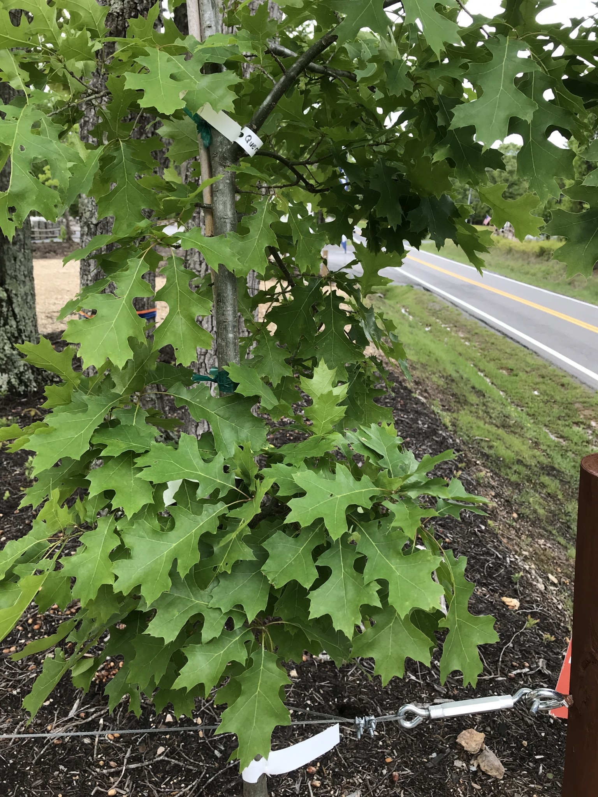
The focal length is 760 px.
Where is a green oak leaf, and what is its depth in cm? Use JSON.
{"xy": [462, 624], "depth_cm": 76.8}
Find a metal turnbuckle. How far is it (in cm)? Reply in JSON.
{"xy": [482, 706], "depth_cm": 89.8}
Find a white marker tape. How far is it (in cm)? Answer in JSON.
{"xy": [292, 755], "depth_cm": 94.5}
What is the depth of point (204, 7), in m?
0.847
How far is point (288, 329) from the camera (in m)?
0.993
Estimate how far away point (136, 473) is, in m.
0.769
